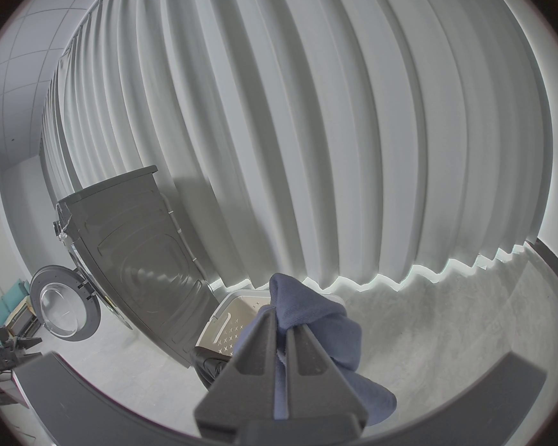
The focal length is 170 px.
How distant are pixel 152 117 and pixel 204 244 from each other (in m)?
0.74

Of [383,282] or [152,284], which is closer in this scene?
[152,284]

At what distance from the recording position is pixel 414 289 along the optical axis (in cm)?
68.3

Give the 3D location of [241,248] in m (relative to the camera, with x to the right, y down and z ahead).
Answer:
(-0.198, 0.135, 0.861)

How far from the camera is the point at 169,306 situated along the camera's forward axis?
569 millimetres

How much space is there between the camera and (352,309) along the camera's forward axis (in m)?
0.72

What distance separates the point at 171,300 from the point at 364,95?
107.6 centimetres

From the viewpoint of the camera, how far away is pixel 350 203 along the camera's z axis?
65.3cm

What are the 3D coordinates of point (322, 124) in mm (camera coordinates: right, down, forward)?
(165, -378, 570)

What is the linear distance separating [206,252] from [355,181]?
88.7 centimetres

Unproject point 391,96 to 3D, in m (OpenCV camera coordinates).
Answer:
(0.397, -0.447, 0.426)

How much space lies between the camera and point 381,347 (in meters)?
0.51

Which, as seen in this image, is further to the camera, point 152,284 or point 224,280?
point 224,280

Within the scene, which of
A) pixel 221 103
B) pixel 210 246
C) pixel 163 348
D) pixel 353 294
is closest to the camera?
pixel 163 348

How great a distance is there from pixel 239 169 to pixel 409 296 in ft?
3.44

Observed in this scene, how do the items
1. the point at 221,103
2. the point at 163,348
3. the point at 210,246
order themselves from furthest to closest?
the point at 210,246, the point at 221,103, the point at 163,348

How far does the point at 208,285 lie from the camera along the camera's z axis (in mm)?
815

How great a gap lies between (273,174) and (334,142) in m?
0.27

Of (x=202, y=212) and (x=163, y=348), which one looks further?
(x=202, y=212)

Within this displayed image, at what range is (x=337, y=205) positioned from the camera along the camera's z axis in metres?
0.71

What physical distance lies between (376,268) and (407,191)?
43.7 centimetres

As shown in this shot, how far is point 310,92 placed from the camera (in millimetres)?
508

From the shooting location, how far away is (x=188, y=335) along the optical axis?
61.6 centimetres
